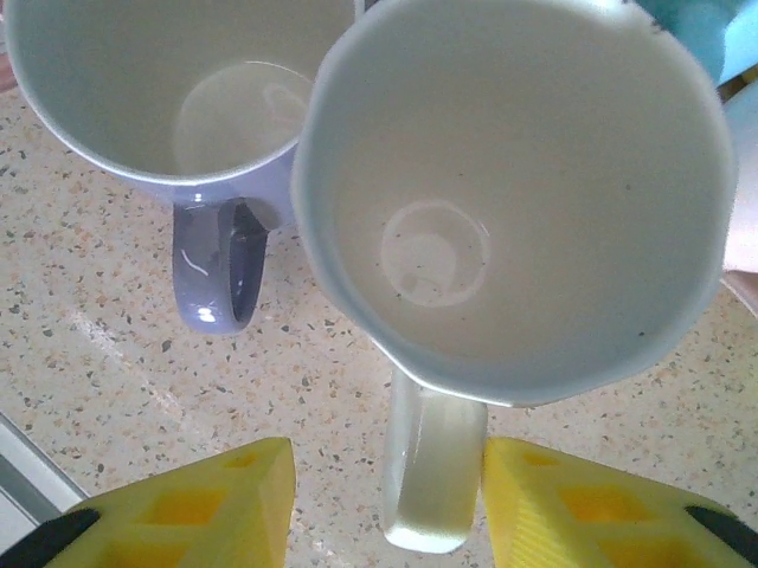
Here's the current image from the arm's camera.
If this image were mirrored left-to-right, would the handle at column 219, row 237 then be to the right or left of the mug at column 514, row 174?
right

In the camera's view, which direction should the gripper travel to get farther from the handle at column 219, row 237, right or left?
right

Would the NumPy slice img[:, img.shape[1] // 2:] include the mug at column 514, row 174?
yes

